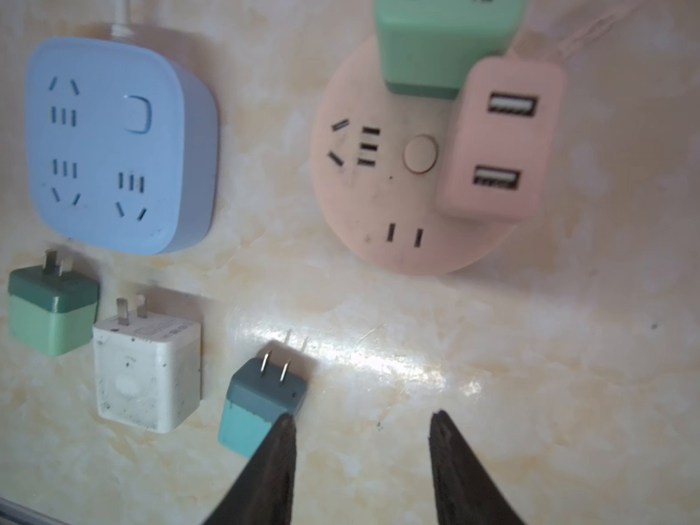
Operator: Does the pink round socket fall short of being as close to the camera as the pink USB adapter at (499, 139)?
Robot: yes
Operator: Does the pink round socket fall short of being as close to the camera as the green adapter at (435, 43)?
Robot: yes
